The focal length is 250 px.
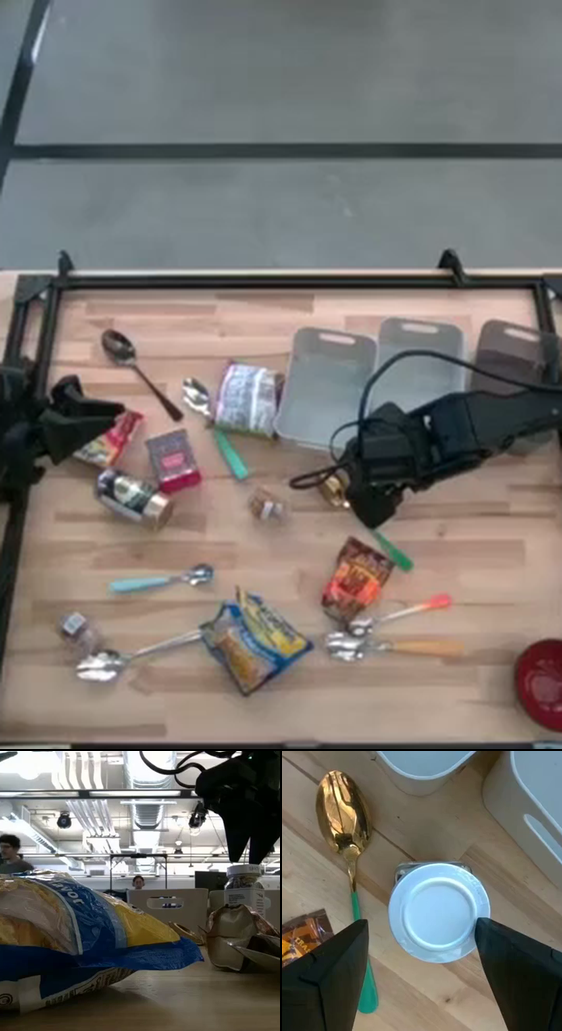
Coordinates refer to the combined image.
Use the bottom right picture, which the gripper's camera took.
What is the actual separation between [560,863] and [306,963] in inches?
6.42

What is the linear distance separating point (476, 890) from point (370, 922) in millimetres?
130

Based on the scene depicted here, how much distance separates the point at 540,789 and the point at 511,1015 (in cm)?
18.6

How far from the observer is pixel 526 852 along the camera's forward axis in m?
0.212

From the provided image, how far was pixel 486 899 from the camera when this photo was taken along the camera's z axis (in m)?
0.112

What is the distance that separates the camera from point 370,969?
0.728ft

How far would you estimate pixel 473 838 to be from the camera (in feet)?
0.695

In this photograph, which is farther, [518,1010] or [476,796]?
[476,796]

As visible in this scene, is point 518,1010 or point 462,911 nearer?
point 518,1010

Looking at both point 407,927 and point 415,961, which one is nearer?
point 407,927

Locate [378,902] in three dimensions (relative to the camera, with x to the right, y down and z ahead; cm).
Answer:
(-3.7, 1.0, 21.5)

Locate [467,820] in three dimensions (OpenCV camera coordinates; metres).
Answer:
(0.037, -0.057, 0.209)

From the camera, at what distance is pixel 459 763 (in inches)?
4.95

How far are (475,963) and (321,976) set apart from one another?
0.614ft

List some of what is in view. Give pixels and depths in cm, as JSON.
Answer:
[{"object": "white-lidded jar", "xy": [437, 911], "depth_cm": 11.0}, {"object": "green handle", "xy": [367, 991], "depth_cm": 22.4}]

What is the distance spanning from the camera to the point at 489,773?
0.187 meters

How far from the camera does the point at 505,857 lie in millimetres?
216

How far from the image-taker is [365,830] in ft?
0.627
